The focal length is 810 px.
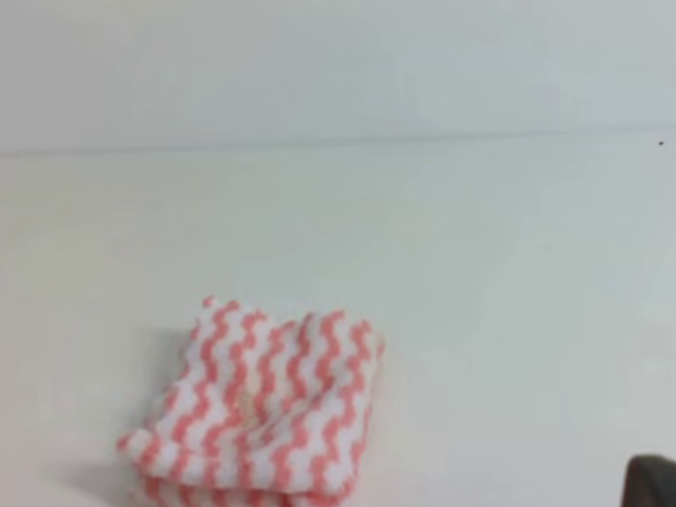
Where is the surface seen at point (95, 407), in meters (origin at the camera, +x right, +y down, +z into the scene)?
(-0.113, 0.072, 0.379)

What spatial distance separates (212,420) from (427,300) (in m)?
0.16

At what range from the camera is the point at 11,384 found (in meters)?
0.40

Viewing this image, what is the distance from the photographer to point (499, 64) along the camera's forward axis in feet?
1.93

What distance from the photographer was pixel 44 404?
0.38 metres

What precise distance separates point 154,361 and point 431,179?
9.64 inches

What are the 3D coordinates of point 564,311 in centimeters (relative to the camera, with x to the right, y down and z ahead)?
(12.0, 3.1, 43.1)

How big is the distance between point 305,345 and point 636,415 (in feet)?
0.50

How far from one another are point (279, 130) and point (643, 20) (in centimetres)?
26.5

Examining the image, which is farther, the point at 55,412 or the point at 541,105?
the point at 541,105

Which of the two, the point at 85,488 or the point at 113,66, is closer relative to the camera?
the point at 85,488

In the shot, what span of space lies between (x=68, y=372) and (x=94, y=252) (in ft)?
0.37

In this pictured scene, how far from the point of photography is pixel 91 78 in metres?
0.59

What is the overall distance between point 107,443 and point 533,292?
9.23 inches

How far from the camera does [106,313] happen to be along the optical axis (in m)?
0.44

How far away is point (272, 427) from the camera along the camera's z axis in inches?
12.49

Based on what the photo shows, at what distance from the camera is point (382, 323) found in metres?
0.43

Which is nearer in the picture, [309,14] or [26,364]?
[26,364]

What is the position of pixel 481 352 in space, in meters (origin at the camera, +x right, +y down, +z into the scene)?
(0.072, 0.050, 0.405)

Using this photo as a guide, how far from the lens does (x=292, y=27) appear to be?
57.7cm

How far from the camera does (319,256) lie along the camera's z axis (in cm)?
48.6
